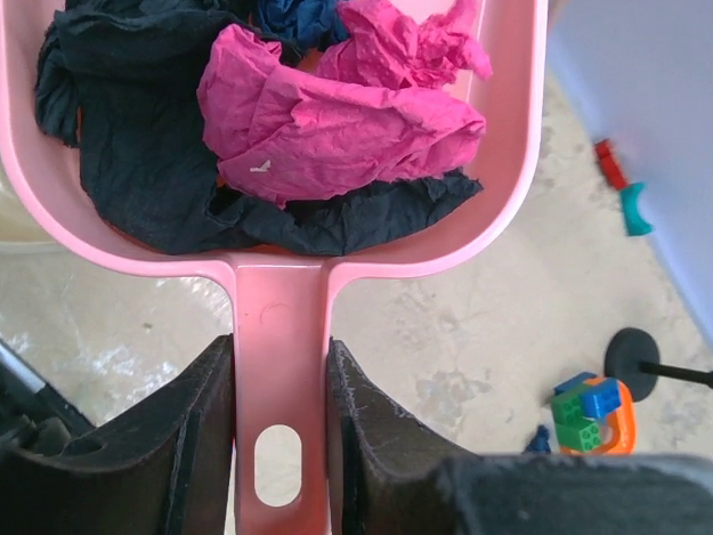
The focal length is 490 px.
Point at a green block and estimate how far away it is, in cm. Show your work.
Position in the image: (576, 435)
Edges: (558, 440), (599, 432)
Size in the image = sqrt((599 - 558)^2 + (440 - 432)^2) = 42 px
Actual size: about 5.0 cm
Depth = focal length * actual size / size in the image = 490 * 5.0 / 42 = 58.3 cm
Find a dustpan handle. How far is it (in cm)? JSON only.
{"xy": [281, 298], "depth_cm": 12.7}
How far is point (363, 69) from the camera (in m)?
0.12
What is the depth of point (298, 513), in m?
0.13
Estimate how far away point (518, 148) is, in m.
0.13
